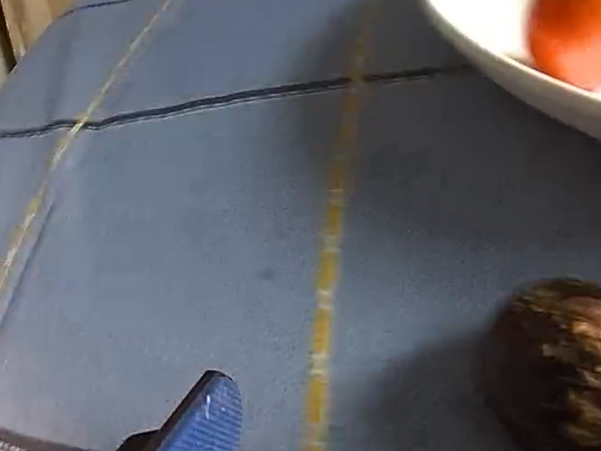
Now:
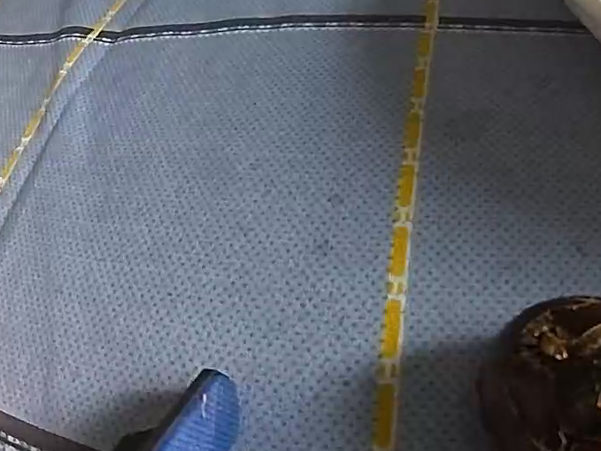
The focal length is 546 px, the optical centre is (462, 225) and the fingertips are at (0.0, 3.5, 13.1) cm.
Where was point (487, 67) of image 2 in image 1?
[403, 113]
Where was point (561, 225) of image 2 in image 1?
[459, 232]
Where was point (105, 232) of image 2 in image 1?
[101, 283]
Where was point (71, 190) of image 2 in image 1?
[71, 253]
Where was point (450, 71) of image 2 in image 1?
[376, 120]
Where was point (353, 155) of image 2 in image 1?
[293, 199]
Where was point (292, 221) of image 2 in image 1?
[245, 258]
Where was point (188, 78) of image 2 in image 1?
[159, 152]
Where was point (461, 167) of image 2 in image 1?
[382, 197]
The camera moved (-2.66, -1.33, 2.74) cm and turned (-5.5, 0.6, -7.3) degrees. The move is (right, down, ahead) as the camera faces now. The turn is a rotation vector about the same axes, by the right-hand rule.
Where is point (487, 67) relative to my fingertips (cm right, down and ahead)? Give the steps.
In image 1: (403, 113)
Lens distortion: small
Corrected for the turn = (403, 113) rotated by (5.5, -0.6, 7.3) degrees = (414, 50)
Shift in x = 414 - 487 = -73 px
Pixels from centre = 414 - 462 = -48 px
Depth = (focal length × move right - pixels from centre × move ahead) / shift = (546 × (-2.66) - (-48) × 2.74) / (-73) = (-1452.36 - (-131.52)) / (-73) = -1320.84 / (-73) = 18.1 cm
Right of the camera ≈ 0.8 cm
Down from the camera ≈ -5.4 cm
From the fingertips = (right, down, depth) - fingertips = (0.8, -5.4, 18.1) - (0.0, 3.5, 13.1) = (0.8, -8.9, 5.0) cm
Between the fingers? no
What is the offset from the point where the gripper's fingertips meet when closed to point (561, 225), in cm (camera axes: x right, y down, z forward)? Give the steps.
In image 1: (459, 232)
Lens distortion: small
Corrected for the turn = (459, 232) rotated by (5.5, -0.6, 7.3) degrees = (456, 179)
Shift in x = 456 - 561 = -105 px
Pixels from centre = 456 - 462 = -6 px
Depth = (focal length × move right - pixels from centre × move ahead) / shift = (546 × (-2.66) - (-6) × 2.74) / (-105) = (-1452.36 - (-16.44)) / (-105) = -1435.92 / (-105) = 13.7 cm
Right of the camera = (x - centre x) × depth / focal length = (561 - 462) × 13.7 / 546 = 2.5 cm
Down from the camera = (y - centre y) × depth / focal length = (225 - 225) × 13.7 / 546 = 0.0 cm
From the fingertips = (right, down, depth) - fingertips = (2.5, 0.0, 13.7) - (0.0, 3.5, 13.1) = (2.5, -3.5, 0.6) cm
Between the fingers? no
